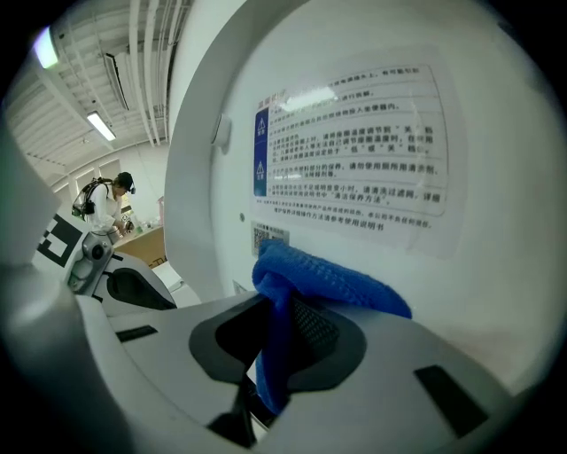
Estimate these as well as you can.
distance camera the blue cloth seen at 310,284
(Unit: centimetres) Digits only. 9.1
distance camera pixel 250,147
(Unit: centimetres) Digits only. 11.6
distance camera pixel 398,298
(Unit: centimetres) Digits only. 6.6
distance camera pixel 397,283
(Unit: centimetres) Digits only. 5.6
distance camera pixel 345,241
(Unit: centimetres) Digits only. 7.4
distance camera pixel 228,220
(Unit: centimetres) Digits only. 16.7
